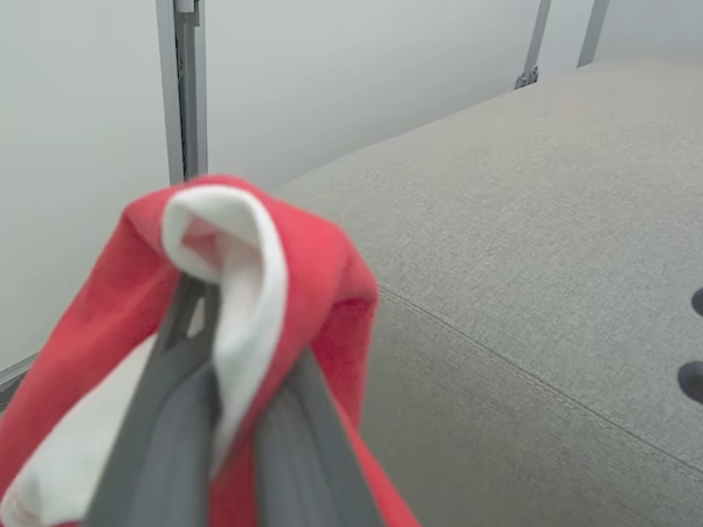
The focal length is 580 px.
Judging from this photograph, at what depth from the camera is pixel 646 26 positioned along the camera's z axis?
131.3 cm

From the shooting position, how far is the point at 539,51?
1.520 metres

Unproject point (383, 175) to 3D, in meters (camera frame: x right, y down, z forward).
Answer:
(0.032, -0.092, 0.605)

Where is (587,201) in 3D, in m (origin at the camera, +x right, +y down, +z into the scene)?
(0.212, -0.058, 0.562)

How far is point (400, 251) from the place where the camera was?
1.651 ft

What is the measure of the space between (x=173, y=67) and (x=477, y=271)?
1.565 ft

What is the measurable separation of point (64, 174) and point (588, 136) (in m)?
0.616

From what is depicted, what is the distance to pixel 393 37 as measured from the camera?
3.424 ft

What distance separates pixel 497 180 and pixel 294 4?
17.15 inches

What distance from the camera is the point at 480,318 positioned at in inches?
17.60

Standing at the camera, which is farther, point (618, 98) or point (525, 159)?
point (618, 98)

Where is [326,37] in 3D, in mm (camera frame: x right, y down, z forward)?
(-37, -364, 906)

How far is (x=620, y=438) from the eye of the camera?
1.269 feet

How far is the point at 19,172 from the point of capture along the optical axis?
59.0cm

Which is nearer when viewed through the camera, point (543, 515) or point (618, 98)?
point (543, 515)

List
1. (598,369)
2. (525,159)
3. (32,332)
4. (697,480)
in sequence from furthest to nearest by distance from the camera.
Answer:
(32,332), (525,159), (598,369), (697,480)

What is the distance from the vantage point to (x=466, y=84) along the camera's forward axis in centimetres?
133.4

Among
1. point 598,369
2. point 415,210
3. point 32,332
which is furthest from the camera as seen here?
point 32,332

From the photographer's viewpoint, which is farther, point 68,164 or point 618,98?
point 618,98

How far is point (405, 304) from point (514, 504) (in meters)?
0.155

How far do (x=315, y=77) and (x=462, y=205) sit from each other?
0.478m

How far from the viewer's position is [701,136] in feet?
2.369

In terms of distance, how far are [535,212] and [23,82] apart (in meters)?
0.532
